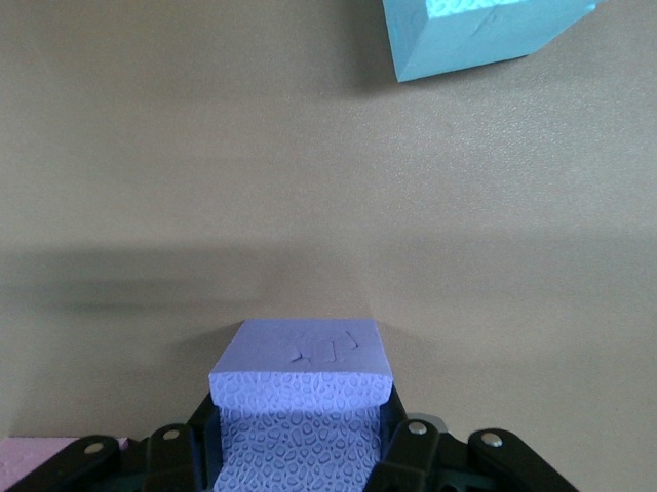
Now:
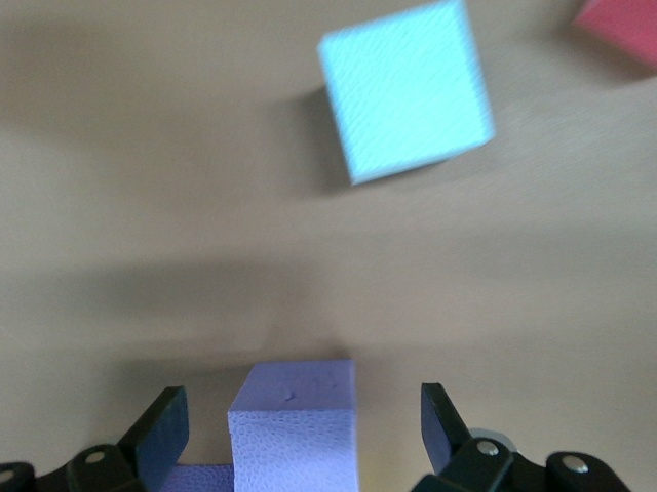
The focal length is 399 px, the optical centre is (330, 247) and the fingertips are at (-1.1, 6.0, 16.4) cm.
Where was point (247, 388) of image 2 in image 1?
[237, 347]
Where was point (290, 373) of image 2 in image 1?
[294, 331]
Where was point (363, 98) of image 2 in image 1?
out of view
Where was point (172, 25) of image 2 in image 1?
out of view
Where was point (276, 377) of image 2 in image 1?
[276, 335]
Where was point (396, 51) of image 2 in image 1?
out of view
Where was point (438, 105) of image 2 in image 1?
out of view
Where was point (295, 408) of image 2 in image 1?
[305, 370]
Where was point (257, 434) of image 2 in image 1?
[251, 404]
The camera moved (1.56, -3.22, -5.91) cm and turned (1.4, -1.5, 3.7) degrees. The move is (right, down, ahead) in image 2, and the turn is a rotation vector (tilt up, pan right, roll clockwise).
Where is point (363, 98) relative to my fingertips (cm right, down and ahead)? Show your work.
In image 1: out of view, so can't triangulate
Depth by eye ~ 16.7 cm
Right of the camera = (x - centre x) * depth / focal length = (363 - 330) * 16.7 / 399 = 1.4 cm
Down from the camera = (y - centre y) * depth / focal length = (98 - 247) * 16.7 / 399 = -6.2 cm
From the fingertips = (right, down, depth) - fingertips = (1.4, -6.2, 16.7) - (-1.1, 6.0, 16.4) = (2.5, -12.2, 0.3) cm
Would closing now pinch that exact spot? no
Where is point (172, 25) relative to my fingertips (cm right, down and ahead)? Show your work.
In image 1: out of view, so can't triangulate
Depth by eye ~ 22.5 cm
Right of the camera ~ -9.0 cm
Down from the camera ~ -12.7 cm
From the fingertips = (right, down, depth) - fingertips = (-9.0, -12.7, 22.5) - (-1.1, 6.0, 16.4) = (-7.9, -18.7, 6.1) cm
Would closing now pinch that exact spot? no
